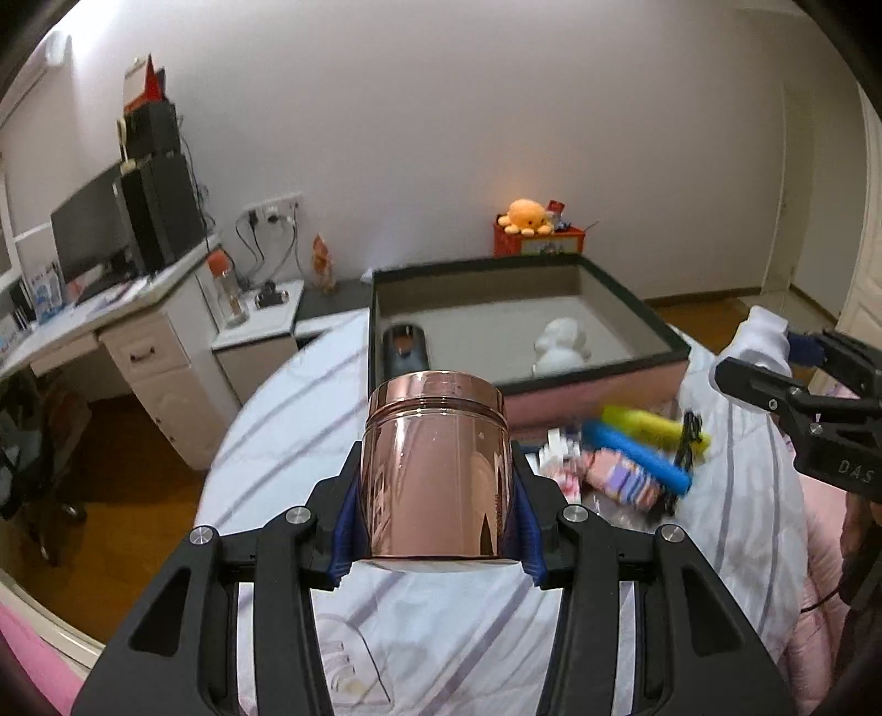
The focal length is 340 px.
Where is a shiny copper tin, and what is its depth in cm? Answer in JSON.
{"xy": [435, 430], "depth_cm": 8.9}
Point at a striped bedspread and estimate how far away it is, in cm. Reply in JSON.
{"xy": [441, 622], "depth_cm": 15.2}
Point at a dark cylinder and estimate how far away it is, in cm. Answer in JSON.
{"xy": [406, 346], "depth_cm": 34.0}
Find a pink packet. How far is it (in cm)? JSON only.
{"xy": [623, 479], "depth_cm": 17.4}
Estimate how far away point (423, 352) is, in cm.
33.5
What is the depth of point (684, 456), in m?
0.195
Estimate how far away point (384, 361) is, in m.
0.328
